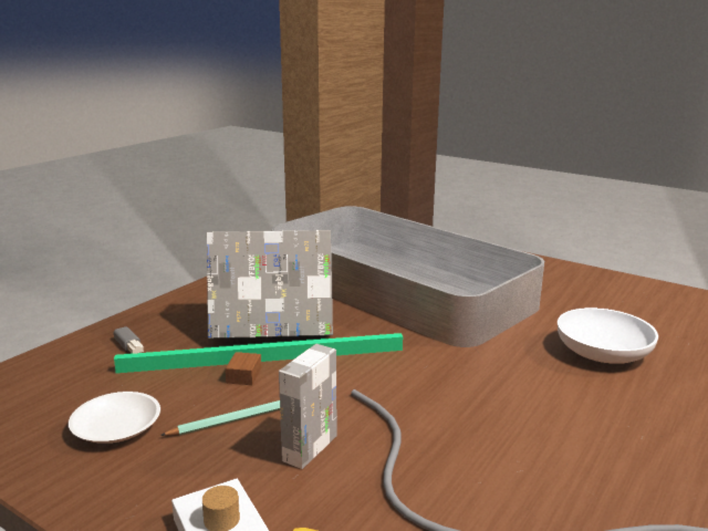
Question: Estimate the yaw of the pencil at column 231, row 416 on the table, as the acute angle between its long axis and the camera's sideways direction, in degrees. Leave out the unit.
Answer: 26

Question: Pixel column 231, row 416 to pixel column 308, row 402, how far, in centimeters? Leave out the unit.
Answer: 10.3

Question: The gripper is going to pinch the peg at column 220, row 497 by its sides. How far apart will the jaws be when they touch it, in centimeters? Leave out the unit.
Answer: 2.4

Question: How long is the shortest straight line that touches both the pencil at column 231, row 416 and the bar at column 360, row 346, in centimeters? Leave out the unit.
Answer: 8.3

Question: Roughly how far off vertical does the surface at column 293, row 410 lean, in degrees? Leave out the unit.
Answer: 0

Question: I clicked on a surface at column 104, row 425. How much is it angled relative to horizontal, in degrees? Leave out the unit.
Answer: 0

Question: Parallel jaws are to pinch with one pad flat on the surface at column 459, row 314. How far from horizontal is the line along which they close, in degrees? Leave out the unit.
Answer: 0

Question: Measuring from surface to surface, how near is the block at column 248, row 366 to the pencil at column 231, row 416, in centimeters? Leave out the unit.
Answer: 4.6

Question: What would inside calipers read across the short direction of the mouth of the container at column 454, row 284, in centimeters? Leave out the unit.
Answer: 16.3

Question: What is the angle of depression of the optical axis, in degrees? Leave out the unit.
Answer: 21

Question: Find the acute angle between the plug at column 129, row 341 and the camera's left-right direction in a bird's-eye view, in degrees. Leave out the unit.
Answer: 53

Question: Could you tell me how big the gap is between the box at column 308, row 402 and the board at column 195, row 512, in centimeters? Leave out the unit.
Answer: 5.1

